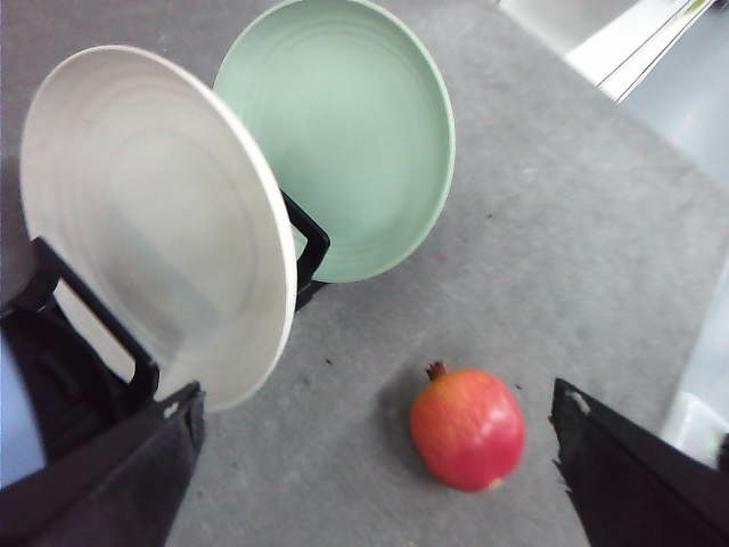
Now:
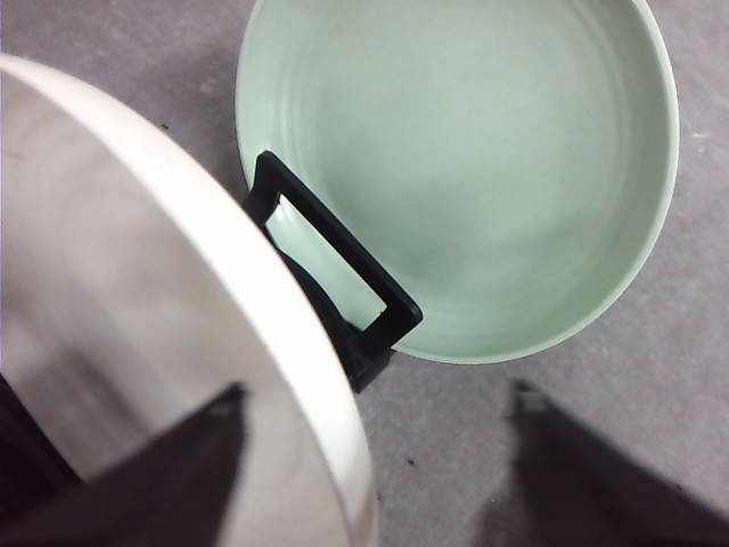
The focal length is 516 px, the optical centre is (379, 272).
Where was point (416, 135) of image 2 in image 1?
[324, 138]
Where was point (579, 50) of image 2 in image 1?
[407, 81]
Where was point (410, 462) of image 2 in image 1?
[328, 361]
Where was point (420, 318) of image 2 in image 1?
[329, 244]
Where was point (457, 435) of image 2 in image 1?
[361, 346]
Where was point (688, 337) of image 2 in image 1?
[522, 294]
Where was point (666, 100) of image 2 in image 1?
[447, 101]
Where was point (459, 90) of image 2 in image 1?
[348, 109]
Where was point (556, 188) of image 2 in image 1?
[404, 160]
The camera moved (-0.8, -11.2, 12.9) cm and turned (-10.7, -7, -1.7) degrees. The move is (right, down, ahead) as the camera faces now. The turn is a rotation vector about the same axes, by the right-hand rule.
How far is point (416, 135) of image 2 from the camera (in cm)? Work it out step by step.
In image 1: (324, 138)
Lens distortion: small
Without the rotation = (324, 138) rotated by (10.7, 7, 1.7) degrees = (392, 29)
Parallax in y = 29 - 135 = -106 px
Pixels from centre = 29 - 272 = -243 px
Depth = (focal length × move down - pixels from centre × move ahead) / parallax = (516 × (-11.2) - (-243) × 12.9) / (-106) = (-5779.2 - (-3134.7)) / (-106) = -2644.5 / (-106) = 24.9 cm
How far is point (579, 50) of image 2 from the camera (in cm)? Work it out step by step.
In image 1: (407, 81)
Lens distortion: small
Without the rotation = (407, 81) rotated by (10.7, 7, 1.7) degrees = (485, -40)
Parallax in x = 485 - 579 = -94 px
Pixels from centre = 485 - 379 = 106 px
Depth = (focal length × move right - pixels from centre × move ahead) / parallax = (516 × (-0.8) - 106 × 12.9) / (-94) = (-412.8 - 1367.4) / (-94) = -1780.2 / (-94) = 18.9 cm
